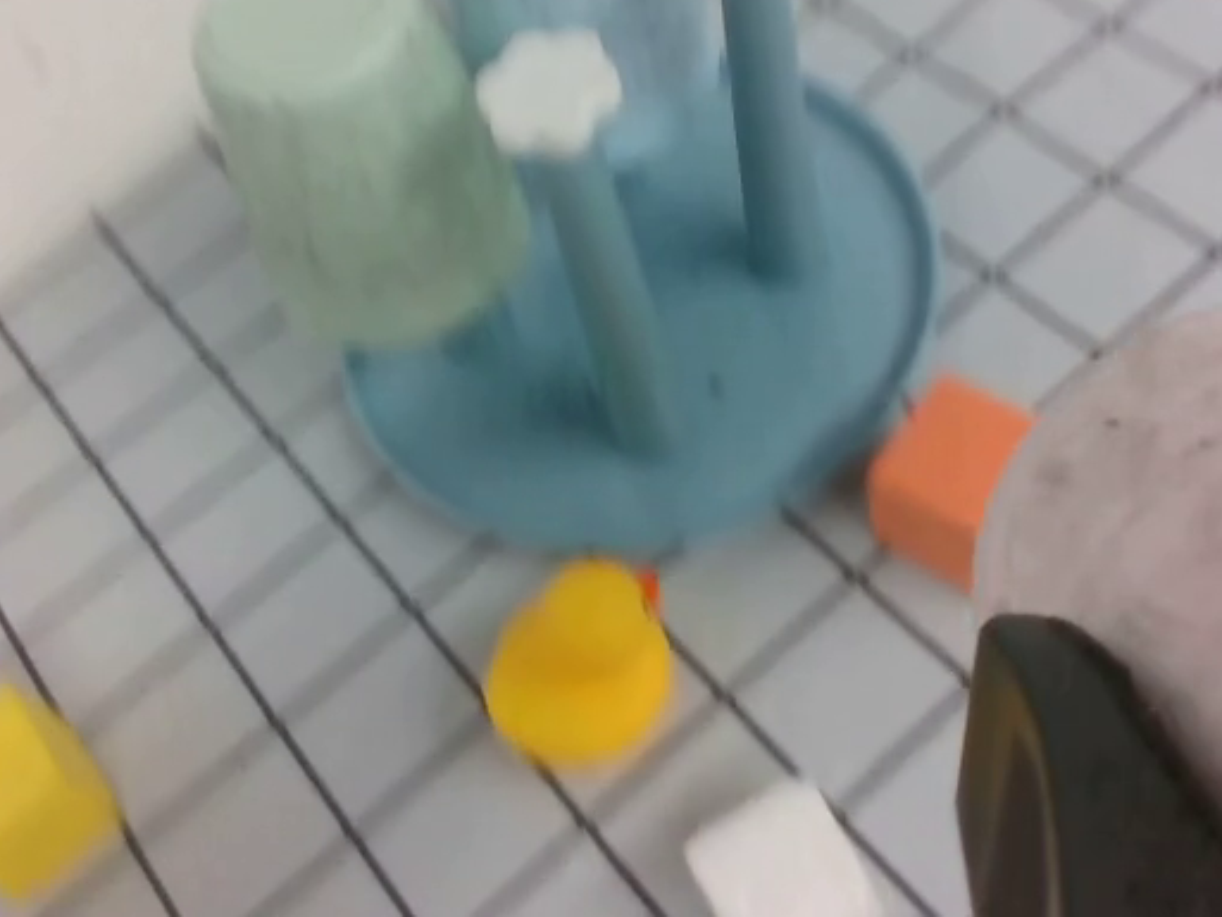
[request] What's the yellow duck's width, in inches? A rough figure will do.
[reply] 2
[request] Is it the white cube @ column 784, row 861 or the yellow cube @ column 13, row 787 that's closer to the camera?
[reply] white cube
